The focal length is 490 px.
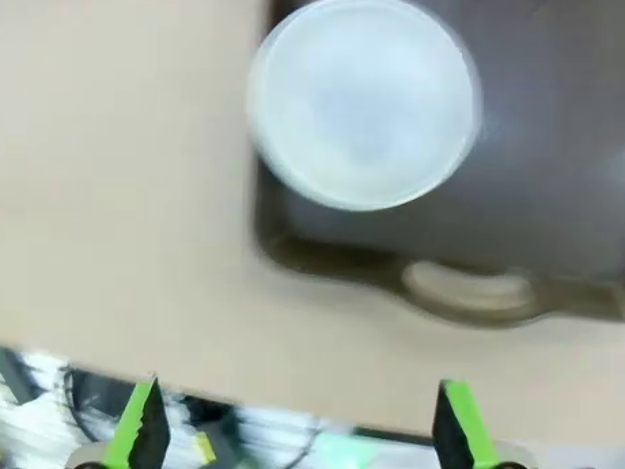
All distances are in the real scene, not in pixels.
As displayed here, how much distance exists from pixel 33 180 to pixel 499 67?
1.116ft

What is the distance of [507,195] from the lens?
30.0 centimetres

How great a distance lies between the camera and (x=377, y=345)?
0.339m

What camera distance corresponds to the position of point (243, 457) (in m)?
0.538

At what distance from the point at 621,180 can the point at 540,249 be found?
0.251 ft

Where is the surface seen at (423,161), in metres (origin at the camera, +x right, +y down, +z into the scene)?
(0.067, -0.044, 0.290)

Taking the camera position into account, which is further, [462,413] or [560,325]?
[560,325]

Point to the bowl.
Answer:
(366, 101)

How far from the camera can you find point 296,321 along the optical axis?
13.45 inches

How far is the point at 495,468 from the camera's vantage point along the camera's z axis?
0.092 m

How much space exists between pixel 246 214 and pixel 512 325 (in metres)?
0.188

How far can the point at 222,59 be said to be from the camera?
300 millimetres

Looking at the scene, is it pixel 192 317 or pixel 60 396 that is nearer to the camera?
pixel 192 317

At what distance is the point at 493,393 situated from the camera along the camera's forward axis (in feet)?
1.111

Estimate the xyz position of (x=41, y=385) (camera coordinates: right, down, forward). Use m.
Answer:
(-0.366, 0.202, 0.576)

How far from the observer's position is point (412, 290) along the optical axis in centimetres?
30.8

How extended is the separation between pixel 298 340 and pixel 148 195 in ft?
0.483

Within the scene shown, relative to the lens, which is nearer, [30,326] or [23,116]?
[23,116]
